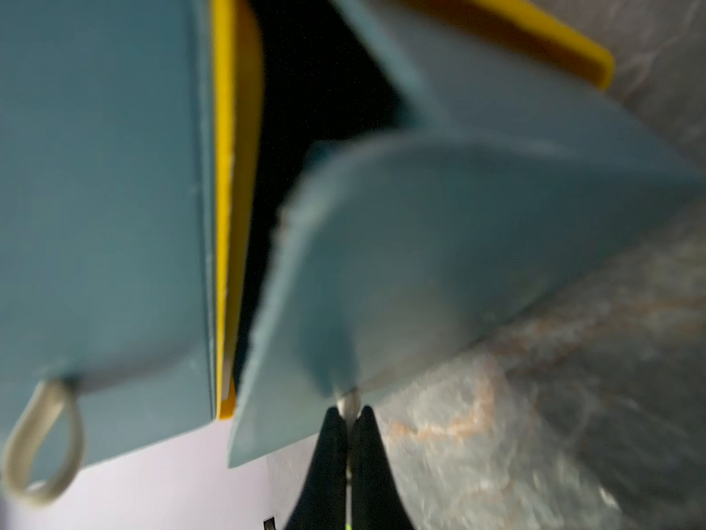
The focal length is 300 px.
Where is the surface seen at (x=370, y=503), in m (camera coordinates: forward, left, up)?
(0.062, -0.004, -0.046)

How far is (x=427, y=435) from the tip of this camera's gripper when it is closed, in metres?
0.048

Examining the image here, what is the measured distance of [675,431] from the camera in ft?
0.200

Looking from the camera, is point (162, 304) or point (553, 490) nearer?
point (162, 304)

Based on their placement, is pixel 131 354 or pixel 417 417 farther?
pixel 417 417

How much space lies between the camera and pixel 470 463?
107mm

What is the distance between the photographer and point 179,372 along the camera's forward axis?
0.085 metres

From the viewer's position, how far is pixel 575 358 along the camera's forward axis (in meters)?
0.075

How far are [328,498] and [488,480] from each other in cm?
6.6

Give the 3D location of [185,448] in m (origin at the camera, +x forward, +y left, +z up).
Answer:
(0.509, 0.290, -0.294)

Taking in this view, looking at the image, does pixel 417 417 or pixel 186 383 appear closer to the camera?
pixel 186 383

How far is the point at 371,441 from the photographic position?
0.266 feet

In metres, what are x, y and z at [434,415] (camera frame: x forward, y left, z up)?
(0.120, -0.032, -0.055)

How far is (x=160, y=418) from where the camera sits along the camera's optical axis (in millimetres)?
110

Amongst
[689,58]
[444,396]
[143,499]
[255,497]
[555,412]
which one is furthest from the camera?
[255,497]

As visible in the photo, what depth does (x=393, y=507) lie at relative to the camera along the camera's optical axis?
0.202 ft

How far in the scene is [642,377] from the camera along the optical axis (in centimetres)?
6.4

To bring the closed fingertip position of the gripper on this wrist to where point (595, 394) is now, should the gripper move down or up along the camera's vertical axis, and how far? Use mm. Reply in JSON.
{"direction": "up", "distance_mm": 21}

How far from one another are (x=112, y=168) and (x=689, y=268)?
0.308ft

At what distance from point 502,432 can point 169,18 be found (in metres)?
0.116

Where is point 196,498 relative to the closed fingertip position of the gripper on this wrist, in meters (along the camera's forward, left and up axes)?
(0.410, 0.267, -0.323)

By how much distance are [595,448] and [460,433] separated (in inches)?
1.72

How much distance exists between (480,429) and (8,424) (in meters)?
0.129

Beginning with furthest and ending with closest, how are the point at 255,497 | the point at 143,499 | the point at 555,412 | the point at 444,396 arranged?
the point at 255,497, the point at 143,499, the point at 444,396, the point at 555,412

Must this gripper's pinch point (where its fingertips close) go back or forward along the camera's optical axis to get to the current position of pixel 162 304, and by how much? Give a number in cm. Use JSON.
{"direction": "back", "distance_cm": 4.0}

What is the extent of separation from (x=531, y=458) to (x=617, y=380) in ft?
0.114

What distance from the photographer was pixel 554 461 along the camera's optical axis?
0.269 feet
